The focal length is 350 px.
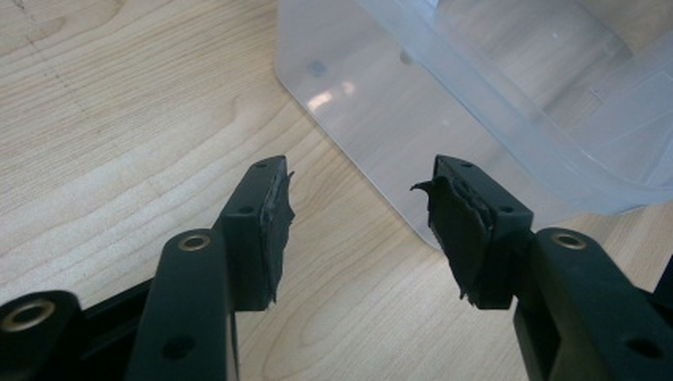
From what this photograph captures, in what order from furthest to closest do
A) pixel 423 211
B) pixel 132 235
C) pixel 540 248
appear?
pixel 423 211 > pixel 132 235 > pixel 540 248

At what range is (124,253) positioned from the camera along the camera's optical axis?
0.158m

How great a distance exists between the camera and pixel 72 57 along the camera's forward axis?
18.9 centimetres

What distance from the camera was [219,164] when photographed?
0.185 metres

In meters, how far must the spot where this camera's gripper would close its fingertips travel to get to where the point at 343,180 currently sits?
0.091

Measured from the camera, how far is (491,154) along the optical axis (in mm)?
133

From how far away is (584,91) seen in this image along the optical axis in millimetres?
283

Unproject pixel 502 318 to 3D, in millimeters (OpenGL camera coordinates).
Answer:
(92, -71, -189)

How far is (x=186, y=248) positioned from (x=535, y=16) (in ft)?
1.169

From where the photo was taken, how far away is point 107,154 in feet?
0.570

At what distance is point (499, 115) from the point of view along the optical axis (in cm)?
10.8

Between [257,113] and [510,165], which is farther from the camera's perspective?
[257,113]

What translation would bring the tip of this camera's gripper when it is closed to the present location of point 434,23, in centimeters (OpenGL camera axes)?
(2.7, 5.0, -0.4)

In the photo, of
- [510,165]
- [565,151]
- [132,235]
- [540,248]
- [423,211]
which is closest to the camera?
[540,248]

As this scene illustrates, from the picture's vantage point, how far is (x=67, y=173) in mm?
166

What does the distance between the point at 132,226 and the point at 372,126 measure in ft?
0.437

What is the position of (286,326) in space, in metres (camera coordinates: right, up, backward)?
(-0.024, -0.064, -0.162)

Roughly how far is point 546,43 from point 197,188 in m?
0.306

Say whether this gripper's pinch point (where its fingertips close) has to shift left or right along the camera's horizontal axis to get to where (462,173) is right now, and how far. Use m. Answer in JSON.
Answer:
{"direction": "right", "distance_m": 0.031}

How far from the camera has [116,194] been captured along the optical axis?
0.167 metres

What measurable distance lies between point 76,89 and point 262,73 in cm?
10.0

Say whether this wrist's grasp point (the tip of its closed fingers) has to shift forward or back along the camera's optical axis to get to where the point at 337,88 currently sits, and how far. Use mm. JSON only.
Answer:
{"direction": "forward", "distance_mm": 71}

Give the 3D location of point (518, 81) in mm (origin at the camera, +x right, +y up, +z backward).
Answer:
(142, 85, -267)

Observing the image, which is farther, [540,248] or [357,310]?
[357,310]

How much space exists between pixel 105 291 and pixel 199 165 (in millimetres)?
72

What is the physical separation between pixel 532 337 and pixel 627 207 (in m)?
0.065

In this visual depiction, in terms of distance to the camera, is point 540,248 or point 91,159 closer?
point 540,248
